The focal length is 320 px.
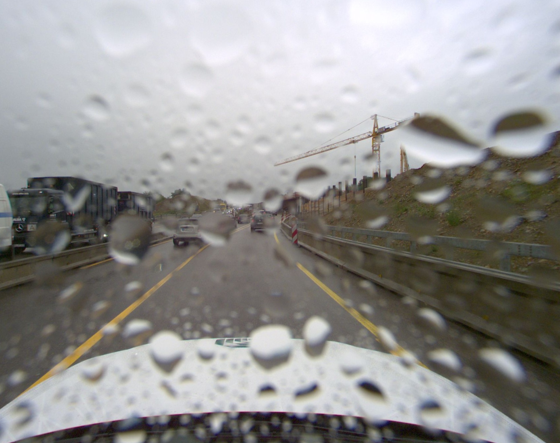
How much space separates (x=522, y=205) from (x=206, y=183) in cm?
3032

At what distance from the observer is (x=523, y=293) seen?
13.0 ft

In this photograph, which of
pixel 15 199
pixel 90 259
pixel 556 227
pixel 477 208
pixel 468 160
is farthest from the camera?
pixel 468 160

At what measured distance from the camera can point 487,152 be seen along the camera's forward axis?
19.9 meters

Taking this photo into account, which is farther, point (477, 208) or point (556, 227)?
point (477, 208)

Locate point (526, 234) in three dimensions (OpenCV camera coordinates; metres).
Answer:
(6.79, 0.35, 10.12)

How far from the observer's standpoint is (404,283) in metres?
6.53

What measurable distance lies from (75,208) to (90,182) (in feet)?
5.27

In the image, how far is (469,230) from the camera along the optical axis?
40.1 feet

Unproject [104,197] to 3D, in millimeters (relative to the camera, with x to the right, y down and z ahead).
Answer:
(-11666, -1583, 19803)

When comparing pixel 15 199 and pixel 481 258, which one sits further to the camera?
pixel 481 258

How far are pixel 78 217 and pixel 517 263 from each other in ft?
60.7

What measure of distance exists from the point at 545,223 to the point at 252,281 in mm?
8464

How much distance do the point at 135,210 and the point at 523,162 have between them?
25.1 m

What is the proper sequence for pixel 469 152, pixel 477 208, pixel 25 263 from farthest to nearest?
pixel 469 152 > pixel 477 208 > pixel 25 263

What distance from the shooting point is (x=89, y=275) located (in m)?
8.30

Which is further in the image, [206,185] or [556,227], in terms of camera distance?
[206,185]

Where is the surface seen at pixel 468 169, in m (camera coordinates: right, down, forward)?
(9.66, -2.71, 18.44)

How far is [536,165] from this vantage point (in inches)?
560

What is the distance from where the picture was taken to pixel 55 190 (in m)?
14.8

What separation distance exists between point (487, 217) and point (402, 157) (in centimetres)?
5916

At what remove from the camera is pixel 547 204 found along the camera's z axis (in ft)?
36.8

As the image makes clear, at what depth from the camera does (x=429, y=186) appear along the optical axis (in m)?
20.3
